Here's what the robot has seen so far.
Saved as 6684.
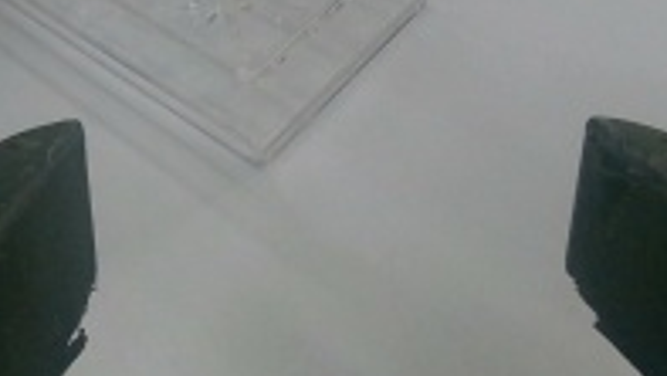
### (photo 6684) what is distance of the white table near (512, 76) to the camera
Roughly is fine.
approx. 216 millimeters

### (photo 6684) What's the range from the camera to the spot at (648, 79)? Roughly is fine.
approx. 214 millimeters

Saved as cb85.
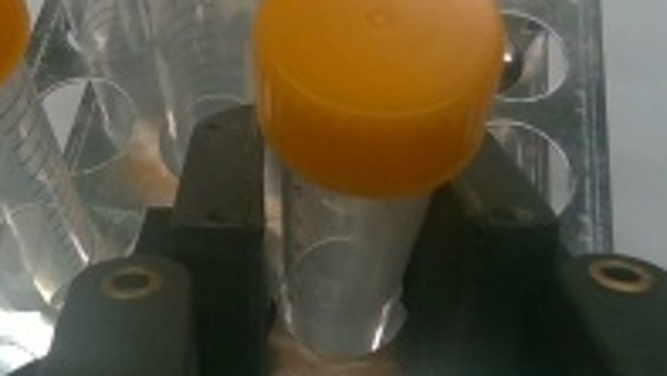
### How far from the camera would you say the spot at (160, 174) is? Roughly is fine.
approx. 109 millimeters

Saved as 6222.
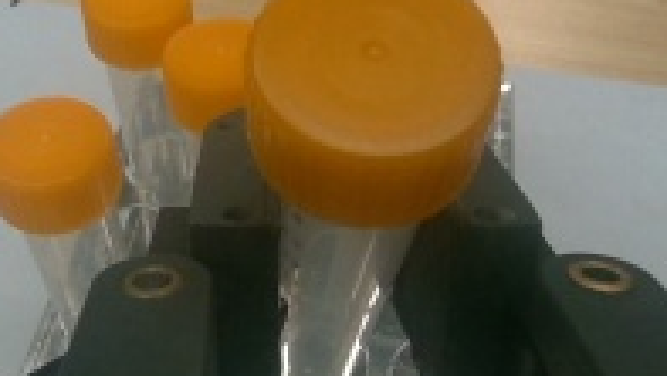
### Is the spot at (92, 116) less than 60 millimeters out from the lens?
no

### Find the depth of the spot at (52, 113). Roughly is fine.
approx. 116 millimeters

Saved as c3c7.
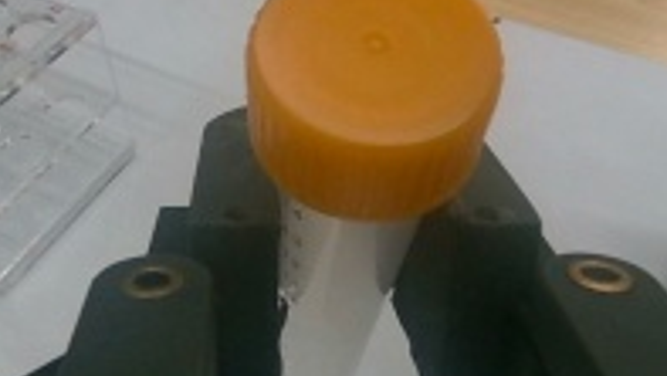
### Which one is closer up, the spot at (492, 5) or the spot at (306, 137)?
the spot at (306, 137)

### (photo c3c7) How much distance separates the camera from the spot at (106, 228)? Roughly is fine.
approx. 279 millimeters

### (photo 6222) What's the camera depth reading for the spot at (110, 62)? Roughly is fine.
approx. 141 millimeters

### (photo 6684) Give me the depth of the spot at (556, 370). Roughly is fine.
approx. 169 millimeters

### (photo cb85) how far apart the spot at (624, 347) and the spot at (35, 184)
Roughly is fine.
approx. 67 millimeters

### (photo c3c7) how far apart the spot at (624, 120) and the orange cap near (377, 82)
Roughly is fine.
approx. 283 millimeters

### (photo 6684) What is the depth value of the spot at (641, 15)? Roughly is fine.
approx. 228 millimeters

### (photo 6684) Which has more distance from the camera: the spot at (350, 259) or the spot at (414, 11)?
the spot at (414, 11)

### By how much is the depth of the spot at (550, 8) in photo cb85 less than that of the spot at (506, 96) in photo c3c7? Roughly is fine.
190 millimeters

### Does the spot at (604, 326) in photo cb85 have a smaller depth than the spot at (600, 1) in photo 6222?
yes

